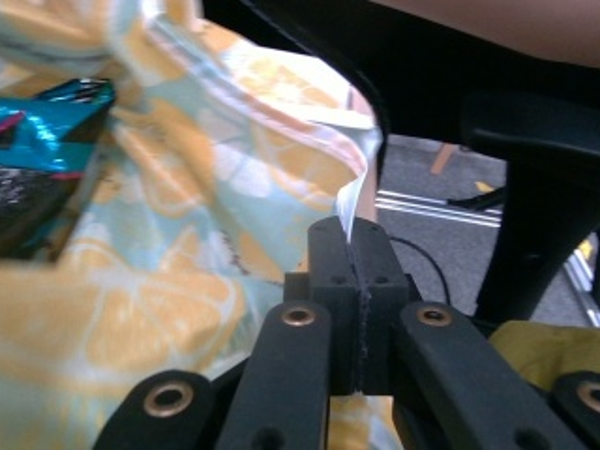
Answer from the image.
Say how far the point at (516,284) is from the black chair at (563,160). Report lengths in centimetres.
16.1
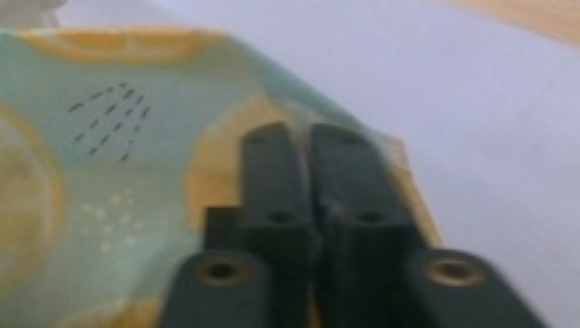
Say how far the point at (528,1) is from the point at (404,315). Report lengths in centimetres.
37.4
